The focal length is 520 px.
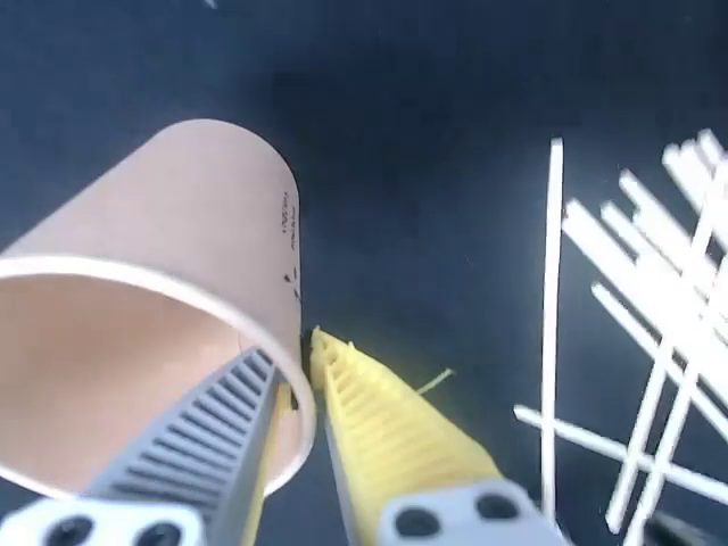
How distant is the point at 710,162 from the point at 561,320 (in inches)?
3.44

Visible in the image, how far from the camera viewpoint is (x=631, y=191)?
21.6cm

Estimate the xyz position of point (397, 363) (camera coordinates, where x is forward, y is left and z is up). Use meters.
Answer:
(0.246, -0.022, -0.046)

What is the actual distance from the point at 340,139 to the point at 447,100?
0.05 meters

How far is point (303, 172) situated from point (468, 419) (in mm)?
143

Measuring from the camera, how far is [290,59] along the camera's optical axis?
0.21 m

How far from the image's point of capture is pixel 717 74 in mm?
200

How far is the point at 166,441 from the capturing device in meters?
0.09

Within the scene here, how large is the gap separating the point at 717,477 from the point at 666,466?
2.8cm

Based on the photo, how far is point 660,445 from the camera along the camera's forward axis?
0.830 ft

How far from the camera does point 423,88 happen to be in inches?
8.22

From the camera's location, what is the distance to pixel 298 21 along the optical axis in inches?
7.98

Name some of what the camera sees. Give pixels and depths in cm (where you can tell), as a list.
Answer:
- paper cup (148, 262)
- black table (431, 137): 21.5 cm

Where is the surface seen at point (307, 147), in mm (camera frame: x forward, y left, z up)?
(220, 18, 51)

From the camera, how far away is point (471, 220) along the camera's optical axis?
0.23 metres
